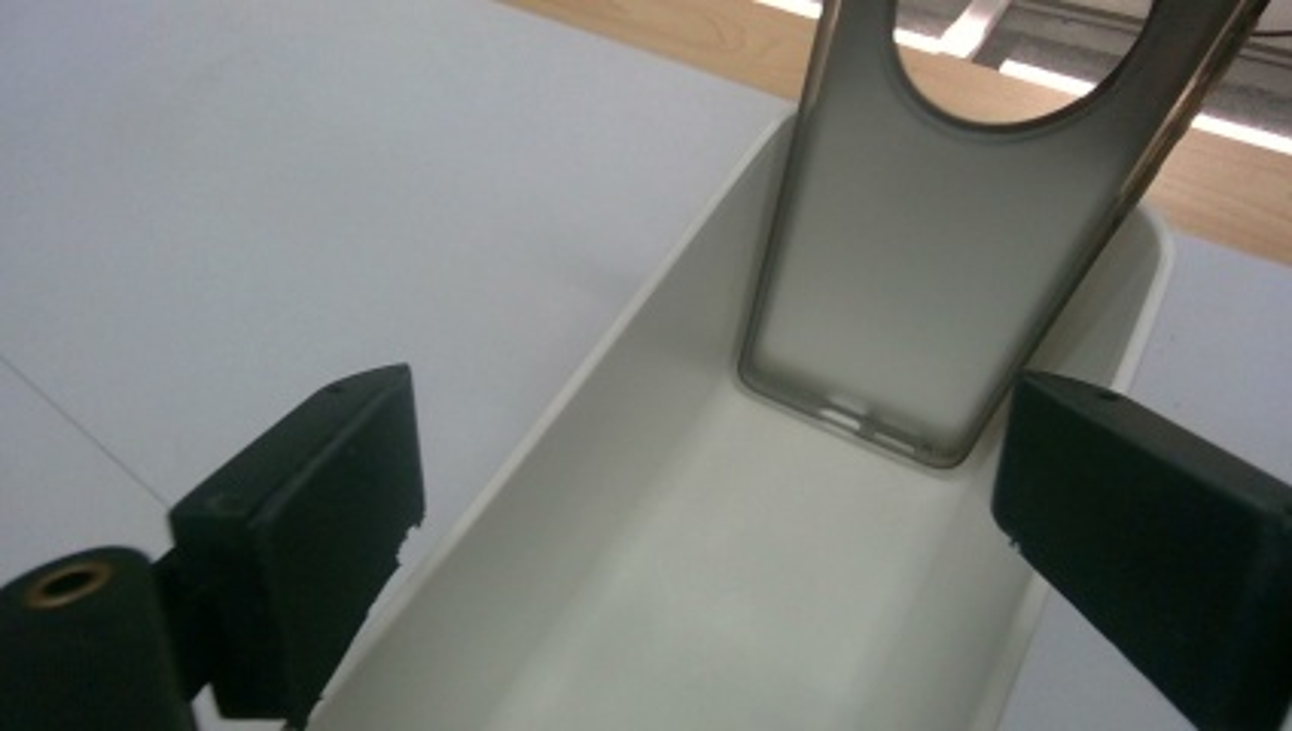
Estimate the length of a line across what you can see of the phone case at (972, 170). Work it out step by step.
True size ~ 8.8 cm
Opposite edges: (810, 62), (1099, 255)
Apparent size = sqrt((1099 - 810)**2 + (255 - 62)**2) = 348 px
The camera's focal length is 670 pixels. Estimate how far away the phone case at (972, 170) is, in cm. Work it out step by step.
Depth = focal length * true size / apparent size = 670 * 8.8 / 348 = 16.9 cm
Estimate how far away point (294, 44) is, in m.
0.383
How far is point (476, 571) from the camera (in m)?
0.140
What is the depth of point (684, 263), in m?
0.163
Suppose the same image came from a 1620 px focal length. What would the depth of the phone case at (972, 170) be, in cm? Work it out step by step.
Depth = focal length * true size / apparent size = 1620 * 8.8 / 348 = 41.0 cm
